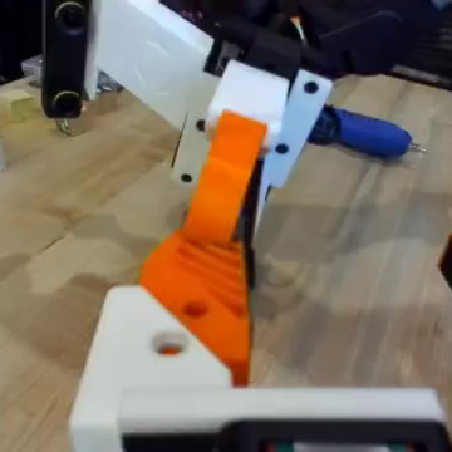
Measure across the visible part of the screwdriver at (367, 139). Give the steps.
True size: about 4.7 cm
Opposite edges: (364, 153), (372, 118)
Size in pixels = sqrt((372 - 364)^2 + (153 - 118)^2) = 36 px
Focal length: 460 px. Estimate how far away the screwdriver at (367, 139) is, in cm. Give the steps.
Distance from the camera = focal length * true size / size in pixels = 460 * 4.7 / 36 = 60.1 cm
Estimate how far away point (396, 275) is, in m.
0.430
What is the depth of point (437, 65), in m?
1.502
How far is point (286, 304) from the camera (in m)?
0.387
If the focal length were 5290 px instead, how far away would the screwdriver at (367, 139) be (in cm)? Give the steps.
Distance from the camera = focal length * true size / size in pixels = 5290 * 4.7 / 36 = 690.6 cm
